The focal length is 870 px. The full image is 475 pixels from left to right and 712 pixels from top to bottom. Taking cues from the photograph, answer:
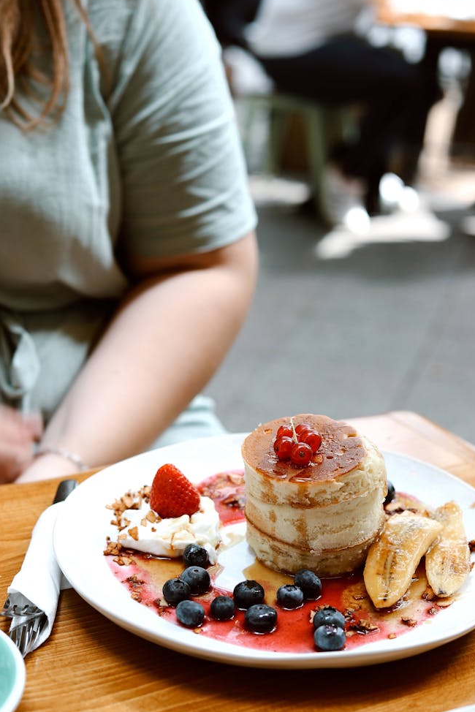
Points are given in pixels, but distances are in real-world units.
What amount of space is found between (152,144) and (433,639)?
73cm

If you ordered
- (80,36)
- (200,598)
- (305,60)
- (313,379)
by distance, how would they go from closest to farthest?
(200,598)
(80,36)
(313,379)
(305,60)

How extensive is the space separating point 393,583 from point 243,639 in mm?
134

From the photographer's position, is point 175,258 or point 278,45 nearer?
point 175,258

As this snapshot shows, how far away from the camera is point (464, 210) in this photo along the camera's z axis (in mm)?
5029

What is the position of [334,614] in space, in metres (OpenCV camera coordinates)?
(0.07, 0.19, 0.65)

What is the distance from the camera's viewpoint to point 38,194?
3.44ft

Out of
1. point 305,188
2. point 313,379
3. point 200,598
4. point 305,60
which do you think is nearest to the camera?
point 200,598

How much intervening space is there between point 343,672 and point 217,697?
0.09 metres

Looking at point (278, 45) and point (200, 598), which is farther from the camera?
point (278, 45)

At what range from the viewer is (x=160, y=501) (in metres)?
0.77

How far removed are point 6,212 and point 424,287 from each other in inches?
117

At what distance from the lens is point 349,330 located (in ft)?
11.0

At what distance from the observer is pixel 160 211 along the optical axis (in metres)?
1.13

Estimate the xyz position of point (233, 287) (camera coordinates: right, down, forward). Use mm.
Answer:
(-5, -90, 1147)

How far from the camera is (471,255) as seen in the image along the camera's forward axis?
4250 millimetres

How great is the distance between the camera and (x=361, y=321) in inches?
136

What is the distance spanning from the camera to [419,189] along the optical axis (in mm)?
5428

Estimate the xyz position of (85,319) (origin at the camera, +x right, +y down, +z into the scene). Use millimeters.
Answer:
(-207, -50, 1182)

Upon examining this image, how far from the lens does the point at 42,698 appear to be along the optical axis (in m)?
0.59

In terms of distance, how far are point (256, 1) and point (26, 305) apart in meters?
4.39

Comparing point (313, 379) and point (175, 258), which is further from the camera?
point (313, 379)

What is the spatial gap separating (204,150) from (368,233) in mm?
3521
